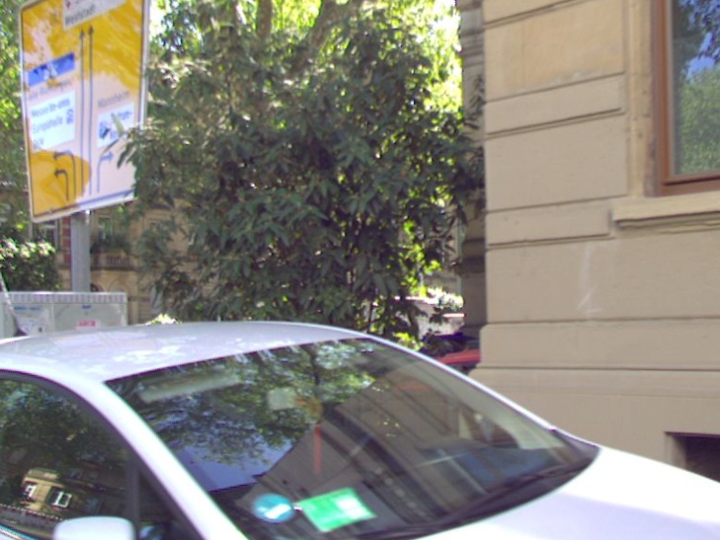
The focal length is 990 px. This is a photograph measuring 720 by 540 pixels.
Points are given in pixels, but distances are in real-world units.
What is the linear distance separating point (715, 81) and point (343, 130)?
103 inches

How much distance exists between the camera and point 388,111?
25.1 ft

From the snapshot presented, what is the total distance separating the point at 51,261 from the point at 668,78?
49.7 m

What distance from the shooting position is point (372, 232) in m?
7.60

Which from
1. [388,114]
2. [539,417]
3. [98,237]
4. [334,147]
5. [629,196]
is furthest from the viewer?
[98,237]

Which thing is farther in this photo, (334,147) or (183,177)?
(183,177)

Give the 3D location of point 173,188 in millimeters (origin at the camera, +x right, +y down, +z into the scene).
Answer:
(-1419, -605, 7569)

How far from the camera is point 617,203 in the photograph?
18.3ft

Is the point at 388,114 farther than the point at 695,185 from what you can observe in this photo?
Yes

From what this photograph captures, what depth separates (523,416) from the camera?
9.99 feet

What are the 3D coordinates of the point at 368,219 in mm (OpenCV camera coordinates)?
(74, -394, 8071)

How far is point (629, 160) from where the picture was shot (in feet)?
18.1

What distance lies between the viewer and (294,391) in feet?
9.22

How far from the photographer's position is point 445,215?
24.5 ft

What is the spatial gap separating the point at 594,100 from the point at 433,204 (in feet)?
7.39

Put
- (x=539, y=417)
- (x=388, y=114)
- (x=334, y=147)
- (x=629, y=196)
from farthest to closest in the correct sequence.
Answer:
(x=388, y=114), (x=334, y=147), (x=629, y=196), (x=539, y=417)

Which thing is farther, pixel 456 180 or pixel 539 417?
pixel 456 180

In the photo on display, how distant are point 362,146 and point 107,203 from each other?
6.67 meters

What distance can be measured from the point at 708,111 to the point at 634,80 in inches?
17.9

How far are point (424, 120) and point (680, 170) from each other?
2.57 meters

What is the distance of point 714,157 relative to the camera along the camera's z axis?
5.49 metres

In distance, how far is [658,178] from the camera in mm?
5561

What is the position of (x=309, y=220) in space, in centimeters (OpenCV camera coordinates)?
(-34, -33, 684)
